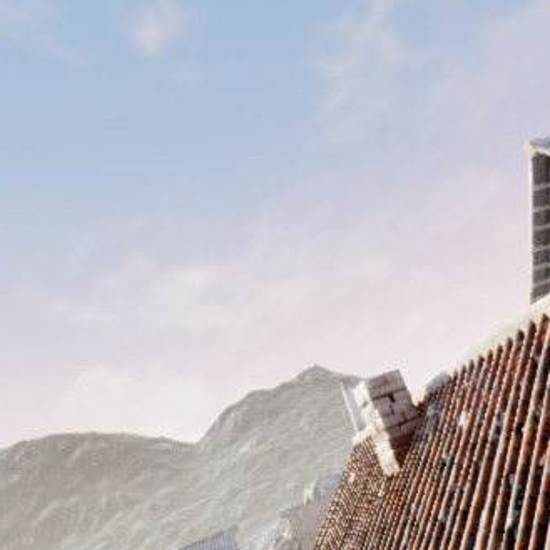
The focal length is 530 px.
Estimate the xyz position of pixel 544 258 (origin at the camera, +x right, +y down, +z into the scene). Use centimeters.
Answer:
(582, -32, 1099)

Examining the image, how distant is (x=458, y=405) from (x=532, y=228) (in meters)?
6.82

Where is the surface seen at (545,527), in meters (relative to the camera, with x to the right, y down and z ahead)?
(1.66, 1.55, 3.02)

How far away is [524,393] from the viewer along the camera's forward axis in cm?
410

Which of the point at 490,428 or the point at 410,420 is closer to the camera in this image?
the point at 490,428

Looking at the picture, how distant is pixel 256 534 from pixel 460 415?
8030cm

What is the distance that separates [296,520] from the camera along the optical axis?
30.6 meters

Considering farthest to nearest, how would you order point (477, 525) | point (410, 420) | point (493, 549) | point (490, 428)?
point (410, 420) > point (490, 428) > point (477, 525) > point (493, 549)

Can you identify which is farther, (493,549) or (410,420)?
(410,420)

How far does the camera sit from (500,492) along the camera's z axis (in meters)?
3.66

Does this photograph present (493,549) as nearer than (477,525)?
Yes

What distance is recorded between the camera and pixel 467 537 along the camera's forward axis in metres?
3.81

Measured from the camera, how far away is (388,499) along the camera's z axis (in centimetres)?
612

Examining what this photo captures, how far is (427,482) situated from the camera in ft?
17.3

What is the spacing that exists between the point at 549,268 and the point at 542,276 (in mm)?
241

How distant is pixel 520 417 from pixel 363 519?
3485mm

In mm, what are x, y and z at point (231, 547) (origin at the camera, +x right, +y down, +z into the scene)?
(-2277, 15247, 29204)

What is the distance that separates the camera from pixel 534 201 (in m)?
10.6

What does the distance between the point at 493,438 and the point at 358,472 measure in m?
4.31

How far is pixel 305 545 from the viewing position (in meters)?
28.9

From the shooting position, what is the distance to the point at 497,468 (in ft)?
12.9

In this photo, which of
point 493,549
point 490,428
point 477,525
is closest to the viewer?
point 493,549

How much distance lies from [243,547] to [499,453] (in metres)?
77.8
